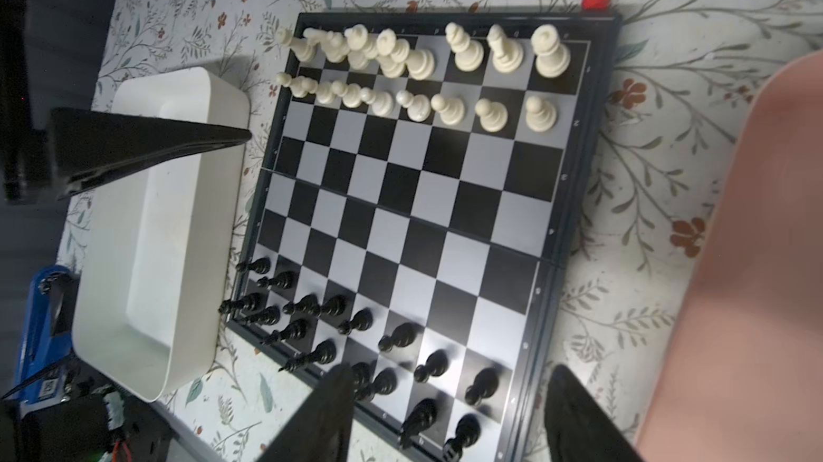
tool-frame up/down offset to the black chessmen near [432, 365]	Down by 3.4 in
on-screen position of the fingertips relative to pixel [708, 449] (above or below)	Above
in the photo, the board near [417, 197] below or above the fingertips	Above
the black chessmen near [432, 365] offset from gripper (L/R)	Left by 0.3 in
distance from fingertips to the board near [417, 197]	5.4 in
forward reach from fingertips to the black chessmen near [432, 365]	2.8 in
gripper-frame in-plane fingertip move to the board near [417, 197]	Left by 0.7 in and down by 0.8 in
